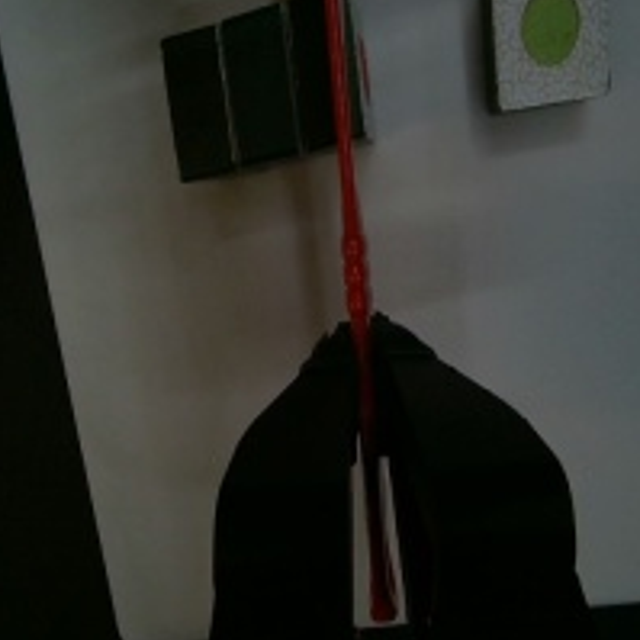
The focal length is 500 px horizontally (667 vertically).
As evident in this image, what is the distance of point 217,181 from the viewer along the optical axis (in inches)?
8.39

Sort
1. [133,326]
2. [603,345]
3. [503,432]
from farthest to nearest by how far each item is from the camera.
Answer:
[133,326]
[603,345]
[503,432]

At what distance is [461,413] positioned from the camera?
0.287 ft

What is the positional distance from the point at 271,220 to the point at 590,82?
0.124 meters

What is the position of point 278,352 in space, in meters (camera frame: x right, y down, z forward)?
(-0.018, 0.010, 0.220)

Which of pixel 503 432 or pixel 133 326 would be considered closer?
pixel 503 432

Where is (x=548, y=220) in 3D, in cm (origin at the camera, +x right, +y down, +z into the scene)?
(8.9, -2.9, 19.1)

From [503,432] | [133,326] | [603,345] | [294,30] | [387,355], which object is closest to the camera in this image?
[503,432]

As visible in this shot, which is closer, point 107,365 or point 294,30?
point 294,30

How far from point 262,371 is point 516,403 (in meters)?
0.108

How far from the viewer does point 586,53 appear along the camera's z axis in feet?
0.508

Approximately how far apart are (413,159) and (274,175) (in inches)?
2.24

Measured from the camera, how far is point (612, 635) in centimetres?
21.1

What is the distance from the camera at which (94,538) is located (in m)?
0.251

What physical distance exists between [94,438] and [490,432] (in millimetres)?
212

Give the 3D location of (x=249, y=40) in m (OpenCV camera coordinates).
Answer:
(-0.024, -0.070, 0.166)

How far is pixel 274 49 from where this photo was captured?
0.164 m

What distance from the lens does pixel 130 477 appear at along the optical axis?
0.243 metres

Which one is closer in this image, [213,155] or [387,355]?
[387,355]

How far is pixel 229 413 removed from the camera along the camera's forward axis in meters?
0.228

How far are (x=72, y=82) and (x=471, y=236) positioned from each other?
17.7cm

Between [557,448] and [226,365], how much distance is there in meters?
0.143

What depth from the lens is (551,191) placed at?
189 mm
